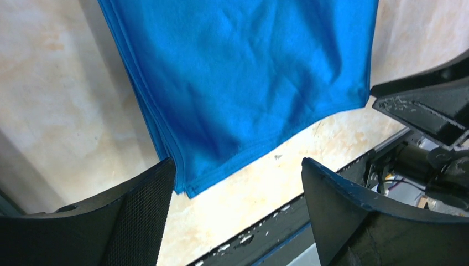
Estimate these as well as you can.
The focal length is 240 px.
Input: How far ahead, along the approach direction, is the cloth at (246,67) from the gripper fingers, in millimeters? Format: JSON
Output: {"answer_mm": 86}
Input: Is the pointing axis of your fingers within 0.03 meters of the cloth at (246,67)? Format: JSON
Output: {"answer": true}
